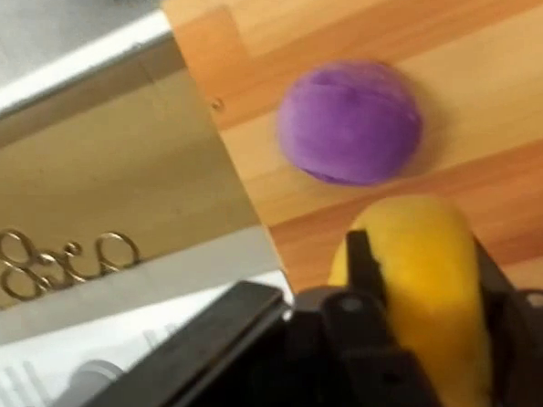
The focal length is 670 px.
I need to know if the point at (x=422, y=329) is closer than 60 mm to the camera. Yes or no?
no

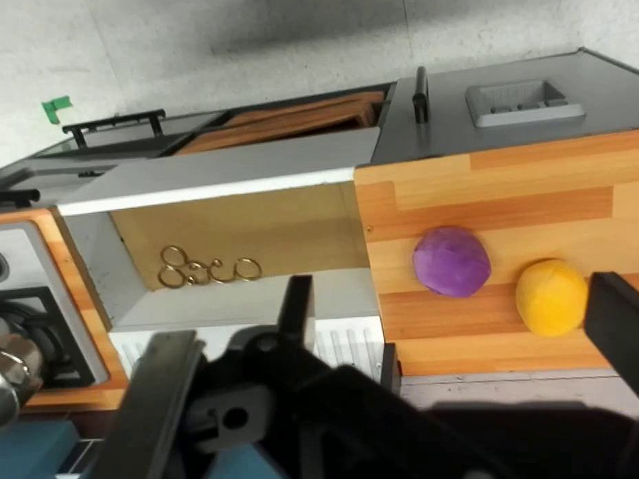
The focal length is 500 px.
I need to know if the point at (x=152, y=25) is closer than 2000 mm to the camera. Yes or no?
yes

